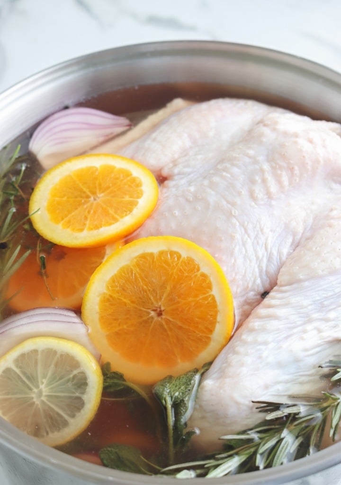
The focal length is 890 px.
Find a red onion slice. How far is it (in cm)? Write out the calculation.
Position in the image: (74, 133)
Edges: (28, 149), (125, 117)
Size in the image = √((125 - 28)² + (149 - 117)²) = 102 px
Actual size ≈ 6.4 cm
Distance = focal length · actual size / size in the image = 890 · 6.4 / 102 = 55.8 cm
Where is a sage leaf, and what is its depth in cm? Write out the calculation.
Position in the image: (125, 459)
Edges: (99, 450), (152, 469)
Size in the image = √((152 - 99)² + (469 - 450)²) = 56 px
Actual size ≈ 2.6 cm
Distance = focal length · actual size / size in the image = 890 · 2.6 / 56 = 41.3 cm
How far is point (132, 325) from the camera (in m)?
0.440
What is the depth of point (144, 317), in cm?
44.0
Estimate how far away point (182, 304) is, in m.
0.439
